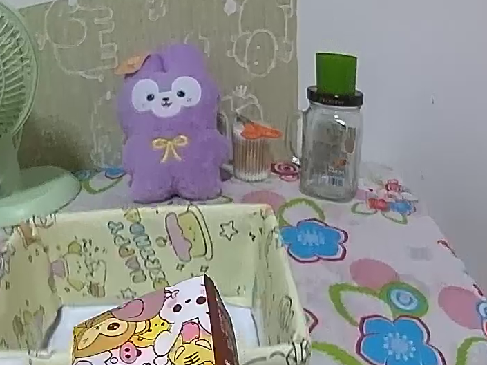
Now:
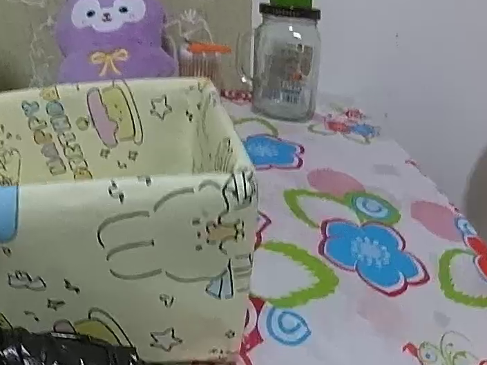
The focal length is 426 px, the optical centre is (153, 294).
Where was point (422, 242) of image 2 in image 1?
[444, 333]
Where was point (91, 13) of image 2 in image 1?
[150, 97]
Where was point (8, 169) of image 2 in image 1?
[95, 276]
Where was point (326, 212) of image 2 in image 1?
[364, 308]
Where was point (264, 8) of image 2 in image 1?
[311, 95]
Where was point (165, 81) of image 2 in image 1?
[232, 206]
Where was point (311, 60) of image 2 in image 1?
[354, 139]
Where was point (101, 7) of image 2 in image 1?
[160, 90]
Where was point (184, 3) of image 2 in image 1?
[235, 79]
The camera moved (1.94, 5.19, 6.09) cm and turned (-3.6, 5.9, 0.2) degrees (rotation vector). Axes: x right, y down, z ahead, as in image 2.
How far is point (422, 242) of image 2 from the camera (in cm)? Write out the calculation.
In image 1: (444, 333)
Lens distortion: too large to triangulate
Depth ≈ 27.2 cm
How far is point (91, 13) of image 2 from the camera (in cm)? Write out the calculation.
In image 1: (150, 97)
Lens distortion: too large to triangulate
Depth ≈ 42.8 cm
